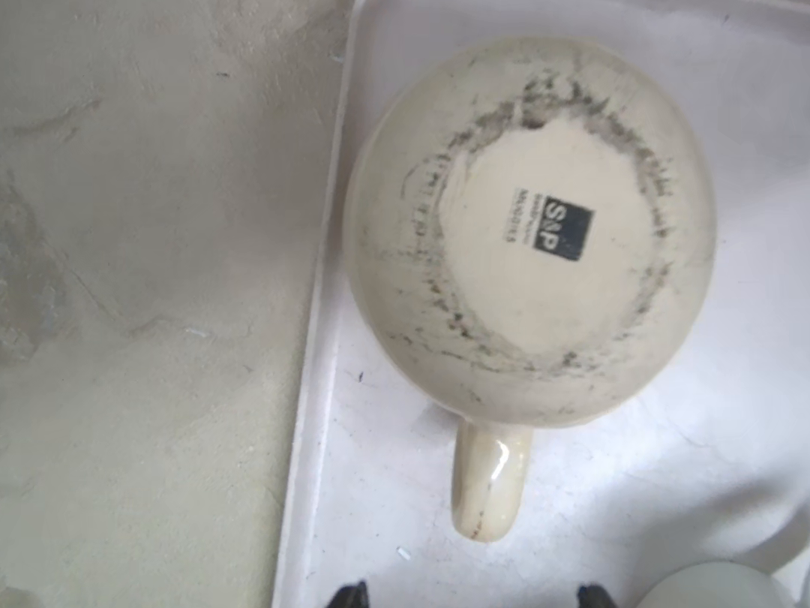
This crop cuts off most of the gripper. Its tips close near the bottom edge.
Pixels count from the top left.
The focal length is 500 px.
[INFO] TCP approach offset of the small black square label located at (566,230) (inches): 1.5
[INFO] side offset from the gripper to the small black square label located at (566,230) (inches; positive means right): 0.8
